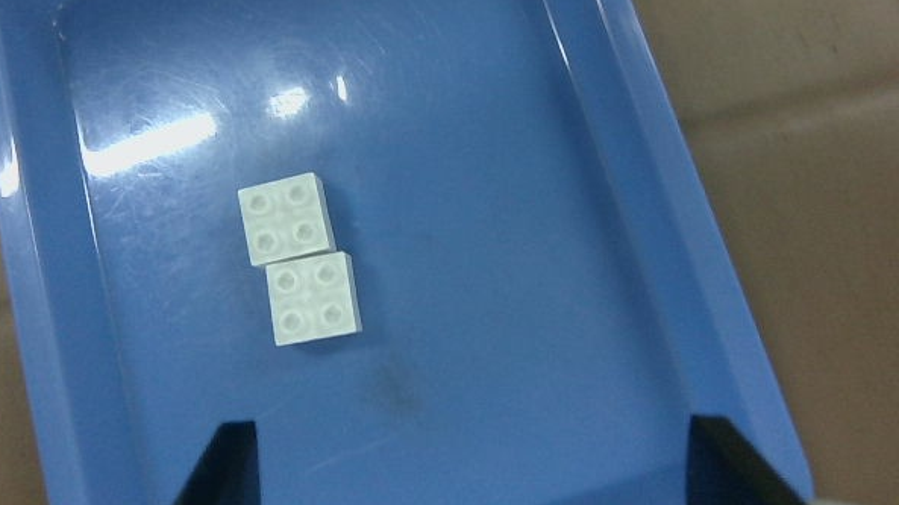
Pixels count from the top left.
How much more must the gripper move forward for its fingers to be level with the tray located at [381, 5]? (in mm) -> 171
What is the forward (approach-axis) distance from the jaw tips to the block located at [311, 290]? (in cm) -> 11.3
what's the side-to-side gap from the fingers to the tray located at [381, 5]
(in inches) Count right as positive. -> -1.1
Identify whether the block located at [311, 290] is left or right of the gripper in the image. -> left
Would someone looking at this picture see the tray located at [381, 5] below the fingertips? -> no
